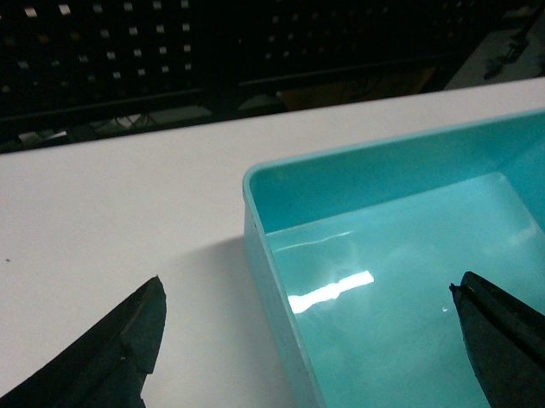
Prompt: In terms of distance from the camera, by what margin does the spot at (218, 62) exceed the spot at (28, 267)?
Response: 348 mm

Prompt: So how far away from us is the spot at (332, 268) in this picture?
Response: 299 mm

Prompt: So how far is the spot at (28, 267) from the spot at (218, 62)?
Response: 461 mm

Prompt: Estimate how far the spot at (332, 268) lies from the spot at (246, 137) in the physical scene.
Response: 155 mm

Prompt: Estimate how far from the lens the spot at (469, 10) is.
Response: 735 mm

Prompt: Please determine whether the spot at (452, 15) is closer to the camera than the spot at (246, 137).
Response: no

Prompt: For this image, determine the depth of the spot at (222, 271).
Response: 280 mm

